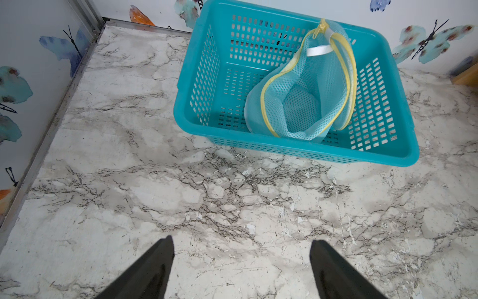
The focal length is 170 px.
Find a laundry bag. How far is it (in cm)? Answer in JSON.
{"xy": [301, 102], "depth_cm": 34.5}
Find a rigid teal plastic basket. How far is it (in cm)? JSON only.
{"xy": [246, 37], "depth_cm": 34.6}
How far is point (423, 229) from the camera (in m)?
0.309
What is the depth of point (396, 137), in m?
0.267
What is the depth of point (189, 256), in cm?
25.6
